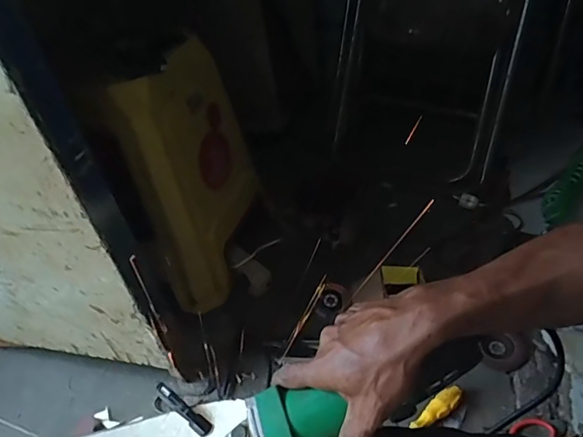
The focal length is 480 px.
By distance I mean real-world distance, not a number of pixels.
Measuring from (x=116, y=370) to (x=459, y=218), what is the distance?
0.80 metres

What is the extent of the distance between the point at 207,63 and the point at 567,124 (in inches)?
39.58

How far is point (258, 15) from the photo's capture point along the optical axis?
1.19 metres

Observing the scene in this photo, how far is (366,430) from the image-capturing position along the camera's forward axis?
372mm

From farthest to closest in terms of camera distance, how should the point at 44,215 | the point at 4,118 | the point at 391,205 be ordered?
the point at 391,205, the point at 44,215, the point at 4,118

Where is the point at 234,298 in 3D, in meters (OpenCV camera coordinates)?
(-0.117, 0.163, 0.988)

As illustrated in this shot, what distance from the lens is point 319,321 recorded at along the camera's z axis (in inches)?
36.48

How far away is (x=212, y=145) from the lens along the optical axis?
90.9 cm

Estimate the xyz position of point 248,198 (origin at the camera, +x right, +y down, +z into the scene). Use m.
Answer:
(-0.091, -0.043, 1.020)

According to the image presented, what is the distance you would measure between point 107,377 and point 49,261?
1.004 ft

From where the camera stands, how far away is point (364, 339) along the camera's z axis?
37.1 cm

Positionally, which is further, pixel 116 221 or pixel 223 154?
pixel 223 154

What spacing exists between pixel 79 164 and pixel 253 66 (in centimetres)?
71.2

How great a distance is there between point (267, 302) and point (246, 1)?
710 mm

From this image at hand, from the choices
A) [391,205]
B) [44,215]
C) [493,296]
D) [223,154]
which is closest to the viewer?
[493,296]

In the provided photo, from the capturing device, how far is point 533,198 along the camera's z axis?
43.86 inches

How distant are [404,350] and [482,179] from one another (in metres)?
0.88

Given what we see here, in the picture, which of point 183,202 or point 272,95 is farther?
point 272,95

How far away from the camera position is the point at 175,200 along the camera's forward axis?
0.85 meters

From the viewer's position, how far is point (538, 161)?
1319mm

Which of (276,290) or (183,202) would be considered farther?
(276,290)

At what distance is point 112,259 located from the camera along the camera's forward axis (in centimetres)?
66.5

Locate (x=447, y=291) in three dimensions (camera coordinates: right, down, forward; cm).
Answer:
(12.0, 5.6, 36.3)
